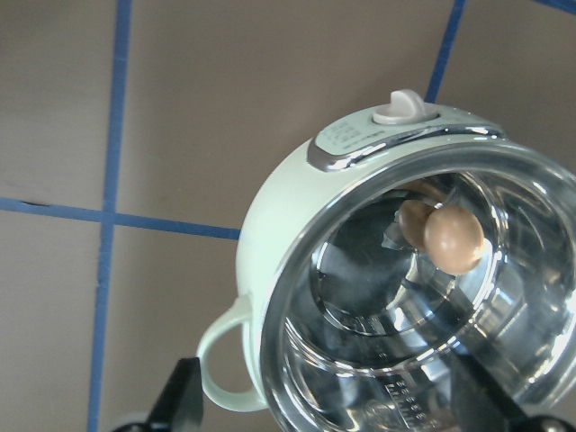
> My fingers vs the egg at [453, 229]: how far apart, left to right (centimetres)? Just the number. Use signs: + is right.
10.3
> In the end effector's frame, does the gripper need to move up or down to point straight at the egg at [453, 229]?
up
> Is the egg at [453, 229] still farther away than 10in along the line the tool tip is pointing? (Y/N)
N
